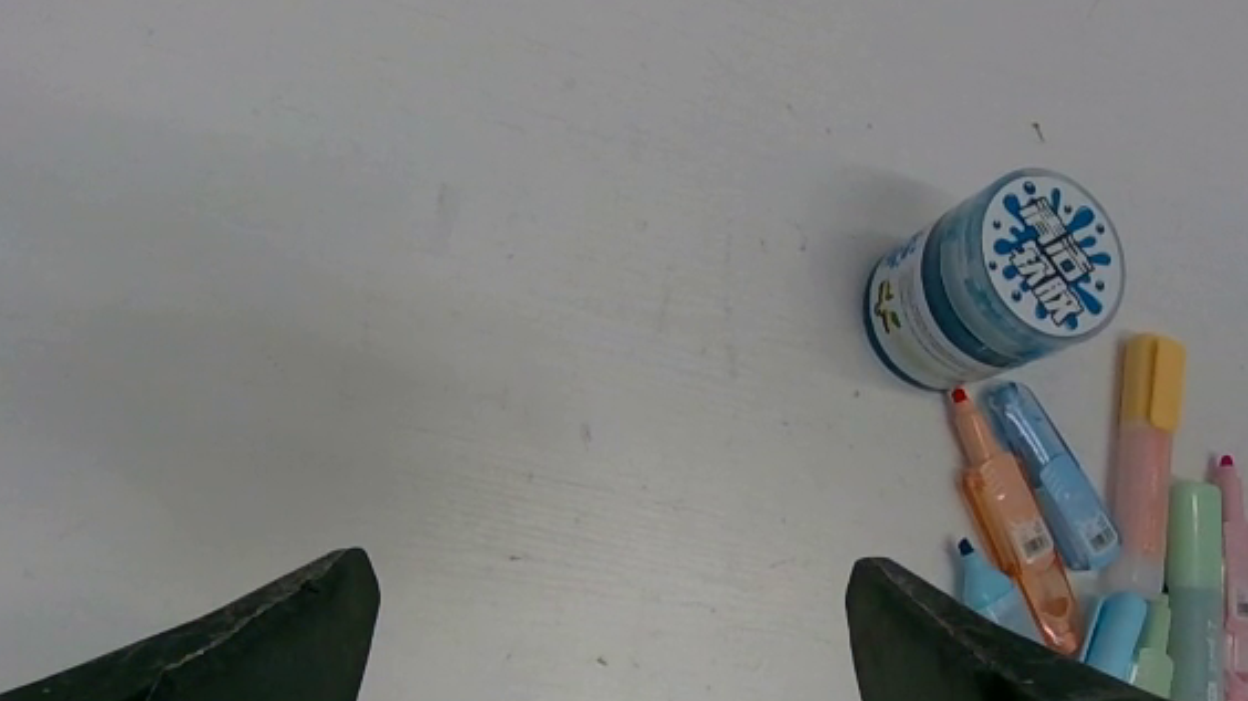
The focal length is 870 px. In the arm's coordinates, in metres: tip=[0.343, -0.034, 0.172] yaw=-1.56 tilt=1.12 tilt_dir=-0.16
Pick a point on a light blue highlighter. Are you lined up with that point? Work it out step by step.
Light blue highlighter: pixel (1085, 534)
Going straight down, the gripper lands at: (481, 614)
Error right in the picture ≈ 0.241 m
Error up in the picture ≈ 0.034 m
Picture right, in the arm's axes = (cos(yaw), sin(yaw)) = (cos(-1.56), sin(-1.56)) = (0.011, -1.000)
Picture up, in the arm's axes = (-sin(yaw), cos(yaw)) = (1.000, 0.011)
Move = error right × picture right + error up × picture up = 0.241 × (0.011, -1.000) + 0.034 × (1.000, 0.011) = (0.037, -0.241) m
Goal = tip + move = (0.343, -0.034) + (0.037, -0.241) = (0.380, -0.275) m
Length of the move = √(0.037² + (-0.241)²) = 0.244 m
Lined up (within 0.02 m)? 0.244 ≥ 0.02, so no
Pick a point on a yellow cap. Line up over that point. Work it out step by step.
Yellow cap: pixel (1153, 359)
Going straight down, the gripper lands at: (481, 614)
Error right in the picture ≈ 0.284 m
Error up in the picture ≈ 0.113 m
Picture right, in the arm's axes = (cos(yaw), sin(yaw)) = (cos(-1.56), sin(-1.56)) = (0.011, -1.000)
Picture up, in the arm's axes = (-sin(yaw), cos(yaw)) = (1.000, 0.011)
Move = error right × picture right + error up × picture up = 0.284 × (0.011, -1.000) + 0.113 × (1.000, 0.011) = (0.116, -0.283) m
Goal = tip + move = (0.343, -0.034) + (0.116, -0.283) = (0.459, -0.317) m
Length of the move = √(0.116² + (-0.283)²) = 0.306 m
Already lined up (within 0.02 m)? 0.306 ≥ 0.02, so no
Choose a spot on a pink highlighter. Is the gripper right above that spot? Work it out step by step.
Pink highlighter: pixel (1242, 547)
Going straight down, the gripper lands at: (481, 614)
Error right in the picture ≈ 0.329 m
Error up in the picture ≈ 0.031 m
Picture right, in the arm's axes = (cos(yaw), sin(yaw)) = (cos(-1.56), sin(-1.56)) = (0.011, -1.000)
Picture up, in the arm's axes = (-sin(yaw), cos(yaw)) = (1.000, 0.011)
Move = error right × picture right + error up × picture up = 0.329 × (0.011, -1.000) + 0.031 × (1.000, 0.011) = (0.035, -0.329) m
Goal = tip + move = (0.343, -0.034) + (0.035, -0.329) = (0.378, -0.363) m
Length of the move = √(0.035² + (-0.329)²) = 0.331 m
Lined up (within 0.02 m)? 0.331 ≥ 0.02, so no
